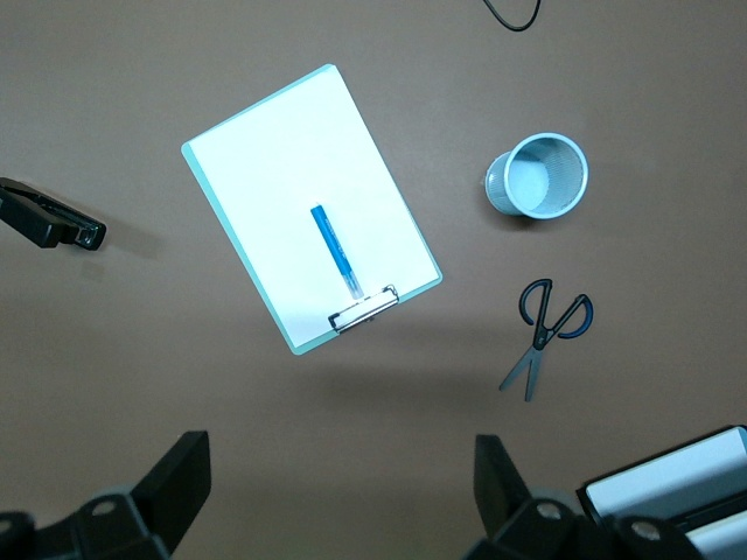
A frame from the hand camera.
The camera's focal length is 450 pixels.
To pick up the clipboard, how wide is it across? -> 0.221 meters
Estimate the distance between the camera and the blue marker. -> 0.569 meters
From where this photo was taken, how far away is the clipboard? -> 0.571 meters
